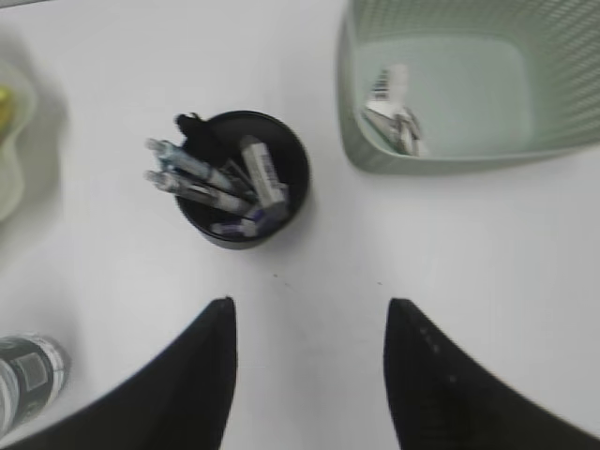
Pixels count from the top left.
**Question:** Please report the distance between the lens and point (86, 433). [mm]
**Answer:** ~64 mm

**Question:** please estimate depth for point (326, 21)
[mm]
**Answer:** ~412 mm

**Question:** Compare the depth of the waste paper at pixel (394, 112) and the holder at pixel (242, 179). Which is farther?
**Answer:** The waste paper

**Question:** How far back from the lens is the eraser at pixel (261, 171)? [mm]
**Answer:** ~296 mm

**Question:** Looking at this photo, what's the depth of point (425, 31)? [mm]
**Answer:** ~416 mm

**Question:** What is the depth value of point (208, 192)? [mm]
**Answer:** ~286 mm

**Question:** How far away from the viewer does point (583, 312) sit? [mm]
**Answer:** ~406 mm

